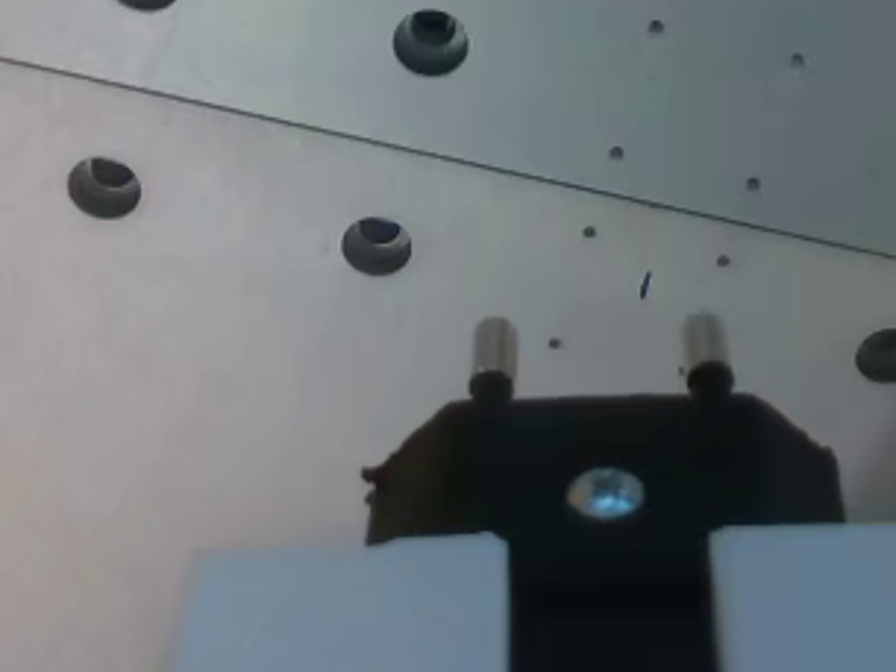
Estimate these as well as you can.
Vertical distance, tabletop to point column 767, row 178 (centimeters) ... 0.0
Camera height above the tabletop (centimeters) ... 39.3
